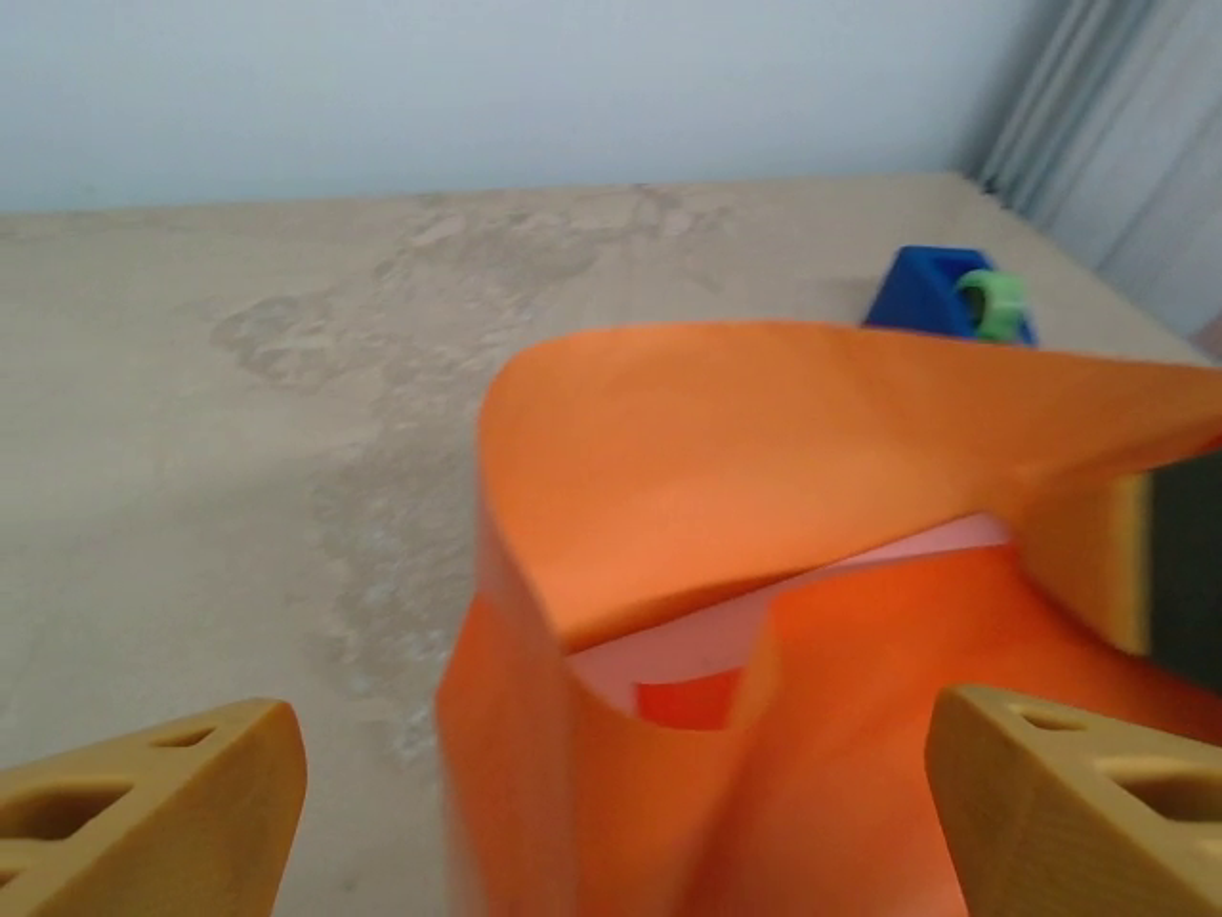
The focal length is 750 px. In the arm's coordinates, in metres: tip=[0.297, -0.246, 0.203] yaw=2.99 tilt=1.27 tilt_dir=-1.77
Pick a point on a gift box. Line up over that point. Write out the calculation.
Gift box: at (860, 570)
Where the gripper would land: below the image
Error right in the image: about 0.065 m
Error up in the image: about 0.060 m
Image right, in the arm's axes = (cos(yaw), sin(yaw)) = (cos(2.99), sin(2.99)) = (-0.989, 0.151)
Image up, in the arm's axes = (-sin(yaw), cos(yaw)) = (-0.151, -0.989)
Move = error right * image right + error up * image up = 0.065 * (-0.989, 0.151) + 0.060 * (-0.151, -0.989) = (-0.073, -0.050) m
New position = tip + move = (0.297, -0.246) + (-0.073, -0.050) = (0.224, -0.296) m
Length of the move = sqrt((-0.073)^2 + (-0.050)^2) = 0.088 m
Lined up to begin with (within 0.02 m)? 0.088 >= 0.02, so no
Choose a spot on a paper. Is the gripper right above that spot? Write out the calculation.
Paper: at (764, 440)
Where the gripper would land: below the image
Error right in the image: about 0.033 m
Error up in the image: about 0.067 m
Image right, in the arm's axes = (cos(yaw), sin(yaw)) = (cos(2.99), sin(2.99)) = (-0.989, 0.151)
Image up, in the arm's axes = (-sin(yaw), cos(yaw)) = (-0.151, -0.989)
Move = error right * image right + error up * image up = 0.033 * (-0.989, 0.151) + 0.067 * (-0.151, -0.989) = (-0.043, -0.061) m
New position = tip + move = (0.297, -0.246) + (-0.043, -0.061) = (0.254, -0.307) m
Length of the move = sqrt((-0.043)^2 + (-0.061)^2) = 0.075 m
Lined up (within 0.02 m)? 0.075 >= 0.02, so no
